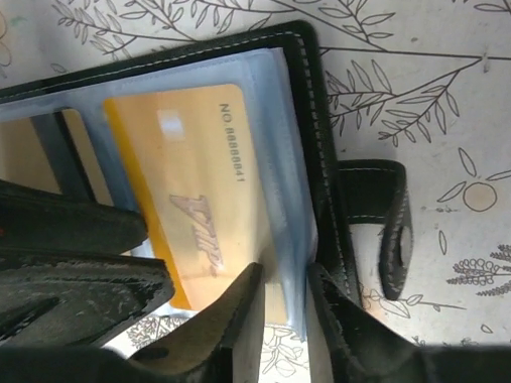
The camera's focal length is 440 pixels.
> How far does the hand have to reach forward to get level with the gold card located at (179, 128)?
2.8 centimeters
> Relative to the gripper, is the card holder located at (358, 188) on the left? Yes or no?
no
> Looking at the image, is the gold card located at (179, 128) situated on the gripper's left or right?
left
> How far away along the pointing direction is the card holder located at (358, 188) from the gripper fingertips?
1.2 centimeters
